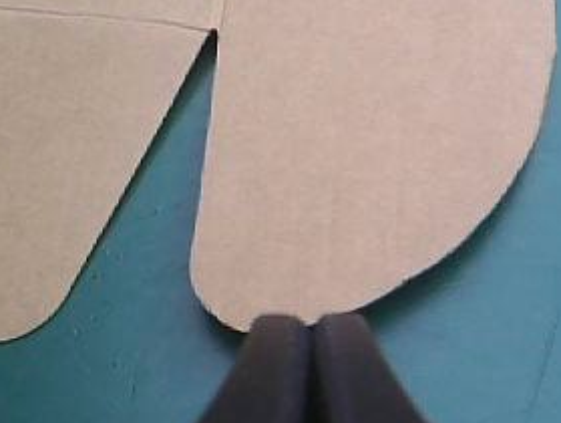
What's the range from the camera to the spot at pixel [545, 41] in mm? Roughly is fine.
From the viewpoint of this photo, the spot at pixel [545, 41] is 274mm away.
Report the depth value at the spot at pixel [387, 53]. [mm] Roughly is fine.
The camera depth at the spot at pixel [387, 53] is 273mm.
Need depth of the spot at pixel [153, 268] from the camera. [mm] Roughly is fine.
Along the camera's viewing axis, the spot at pixel [153, 268] is 251mm out.
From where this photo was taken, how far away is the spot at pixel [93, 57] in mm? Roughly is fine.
The spot at pixel [93, 57] lies at roughly 276mm from the camera.
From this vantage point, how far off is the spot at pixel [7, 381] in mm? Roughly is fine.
The estimated depth of the spot at pixel [7, 381] from the camera is 241mm.
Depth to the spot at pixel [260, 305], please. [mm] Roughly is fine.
The camera sees the spot at pixel [260, 305] at a depth of 244mm.
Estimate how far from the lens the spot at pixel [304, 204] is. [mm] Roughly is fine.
Seen from the camera, the spot at pixel [304, 204] lies at a depth of 255mm.
